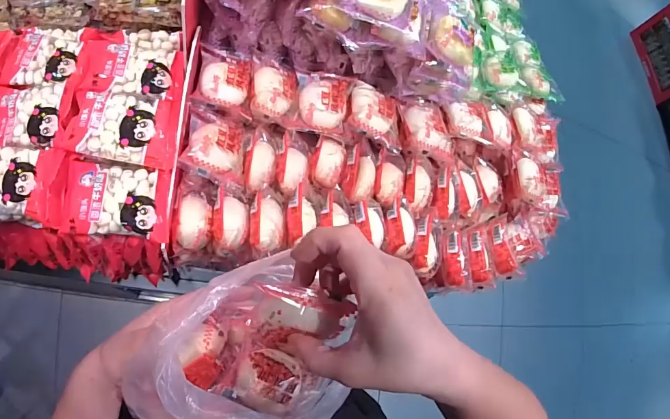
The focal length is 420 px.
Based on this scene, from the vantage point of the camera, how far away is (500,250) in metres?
0.536

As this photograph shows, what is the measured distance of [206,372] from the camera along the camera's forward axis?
1.116 feet

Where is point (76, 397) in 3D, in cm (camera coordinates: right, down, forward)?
(-22.8, 16.9, 29.7)

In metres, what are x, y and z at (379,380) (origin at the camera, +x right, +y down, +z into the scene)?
(0.032, 0.111, 0.259)

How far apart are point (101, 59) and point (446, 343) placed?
0.413 meters

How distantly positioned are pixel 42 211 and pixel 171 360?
199 millimetres

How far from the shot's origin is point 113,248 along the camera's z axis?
0.399 m

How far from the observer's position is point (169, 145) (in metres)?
0.374

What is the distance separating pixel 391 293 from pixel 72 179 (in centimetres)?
32.0

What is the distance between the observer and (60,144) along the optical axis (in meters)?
0.330

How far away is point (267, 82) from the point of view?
0.465m

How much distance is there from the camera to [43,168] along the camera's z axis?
1.043ft

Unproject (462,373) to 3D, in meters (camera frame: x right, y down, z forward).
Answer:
(0.098, 0.117, 0.282)

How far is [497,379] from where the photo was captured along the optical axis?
31.5 cm

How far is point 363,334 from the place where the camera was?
256mm
